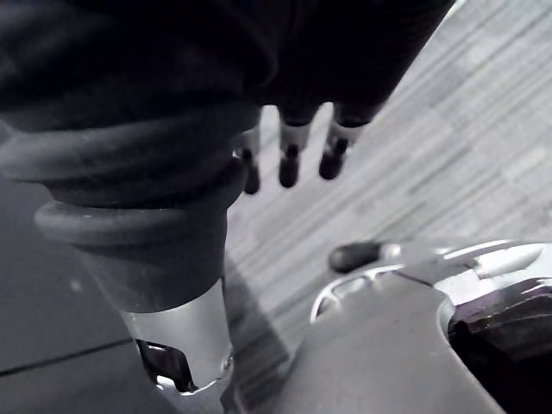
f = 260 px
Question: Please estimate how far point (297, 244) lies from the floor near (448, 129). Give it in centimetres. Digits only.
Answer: 37.5

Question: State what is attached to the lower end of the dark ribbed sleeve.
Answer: A shiny silver piece

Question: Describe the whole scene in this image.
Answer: The view is mostly filled with robotic hardware, including a dark ribbed sleeve on the left and a grey and silver mechanical part at the lower right. Three dark-tipped finger-like parts stick out near the top centre. Behind them is a pale surface with a streaky, wood-plank pattern.

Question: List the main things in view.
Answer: A dark ribbed sleeve with a silver end, three dark-tipped finger-like parts, a grey and silver mechanical part, and a streaky grey surface are in view.

